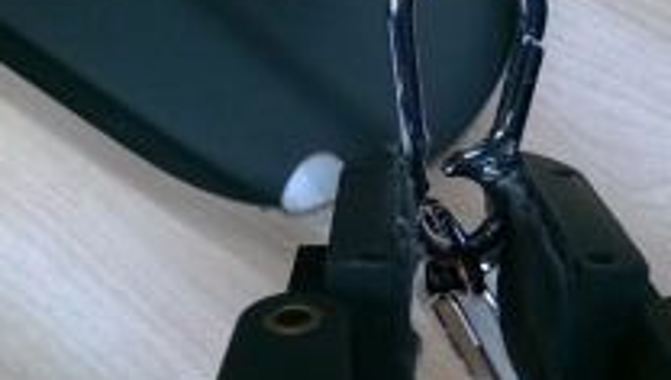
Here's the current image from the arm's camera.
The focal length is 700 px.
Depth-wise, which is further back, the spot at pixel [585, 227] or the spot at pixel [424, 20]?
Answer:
The spot at pixel [424, 20].
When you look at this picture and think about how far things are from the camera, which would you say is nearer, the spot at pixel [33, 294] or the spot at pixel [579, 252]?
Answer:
The spot at pixel [579, 252].
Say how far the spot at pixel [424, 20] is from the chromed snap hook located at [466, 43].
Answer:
17 millimetres.
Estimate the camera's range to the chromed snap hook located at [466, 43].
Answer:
250 millimetres.
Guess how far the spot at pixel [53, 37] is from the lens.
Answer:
268 millimetres.
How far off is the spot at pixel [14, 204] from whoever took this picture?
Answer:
265 millimetres.
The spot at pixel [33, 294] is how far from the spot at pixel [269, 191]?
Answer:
92 millimetres.
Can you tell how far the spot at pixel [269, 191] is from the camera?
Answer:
253 millimetres.
